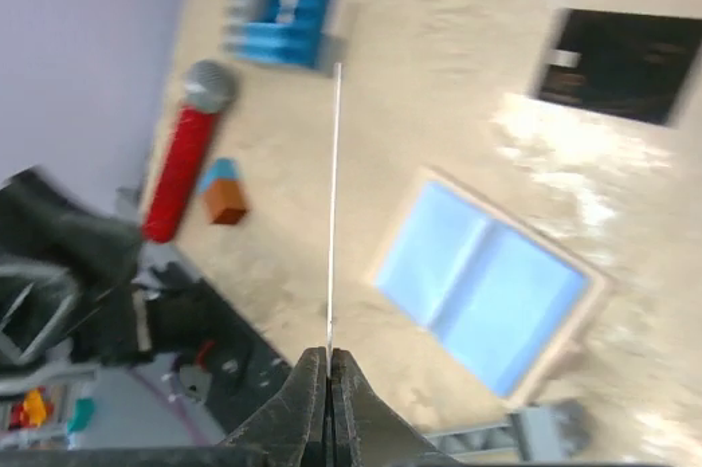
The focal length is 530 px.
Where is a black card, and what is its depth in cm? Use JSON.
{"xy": [612, 63], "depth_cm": 29.5}
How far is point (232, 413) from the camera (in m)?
0.575
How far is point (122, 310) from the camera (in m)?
0.508
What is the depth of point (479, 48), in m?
0.354
